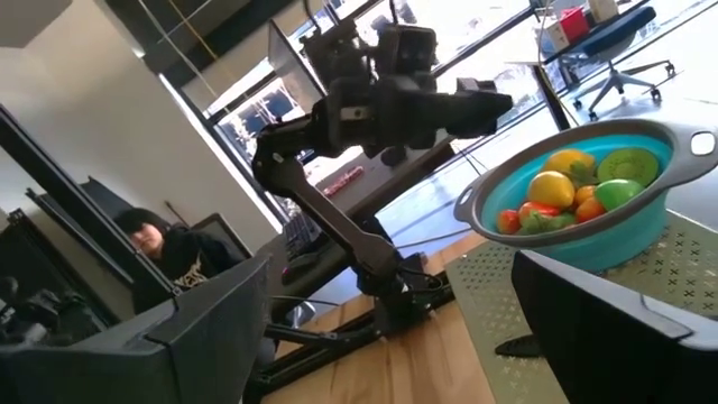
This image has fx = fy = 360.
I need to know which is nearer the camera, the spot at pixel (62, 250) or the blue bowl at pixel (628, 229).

blue bowl at pixel (628, 229)

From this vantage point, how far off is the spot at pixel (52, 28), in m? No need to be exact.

3.05

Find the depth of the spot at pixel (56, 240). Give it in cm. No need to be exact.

236

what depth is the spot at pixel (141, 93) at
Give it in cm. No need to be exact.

324

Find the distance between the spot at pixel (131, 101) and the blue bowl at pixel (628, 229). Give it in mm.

3860

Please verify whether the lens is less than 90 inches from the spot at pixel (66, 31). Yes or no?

No.

